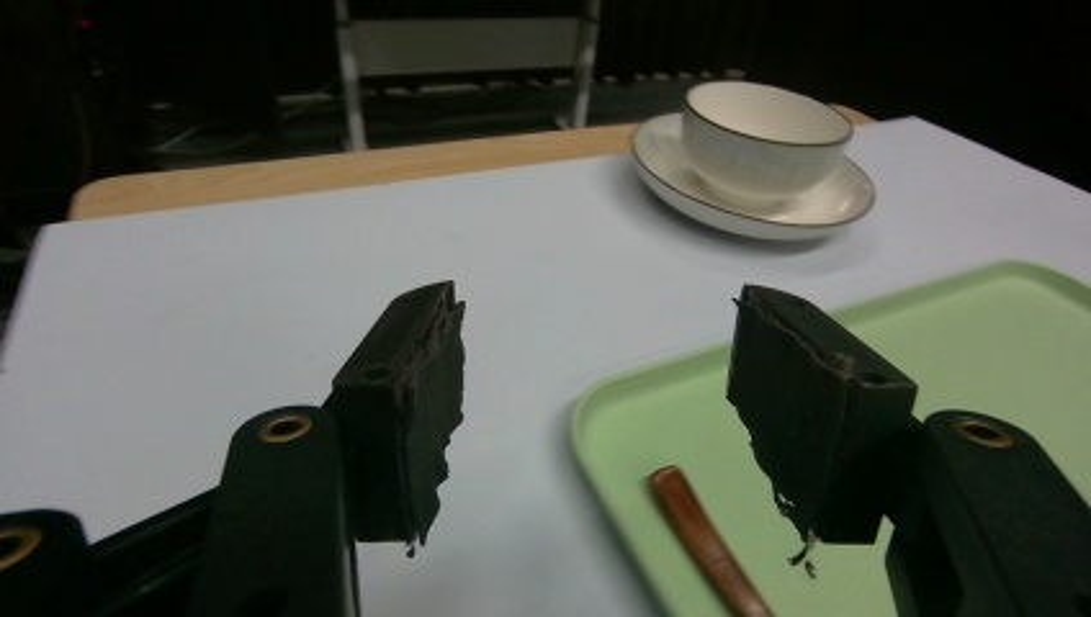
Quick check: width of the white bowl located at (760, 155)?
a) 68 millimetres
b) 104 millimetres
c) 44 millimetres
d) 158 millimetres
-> b
